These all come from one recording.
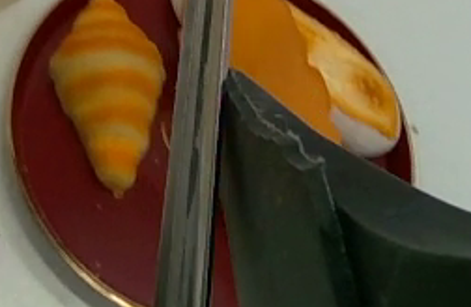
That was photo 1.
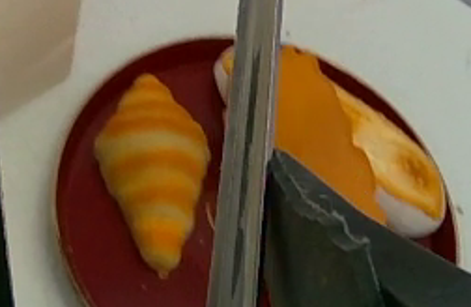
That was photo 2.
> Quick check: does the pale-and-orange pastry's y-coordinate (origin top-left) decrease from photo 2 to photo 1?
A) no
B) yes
B
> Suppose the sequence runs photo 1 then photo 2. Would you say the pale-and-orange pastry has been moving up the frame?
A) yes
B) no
B
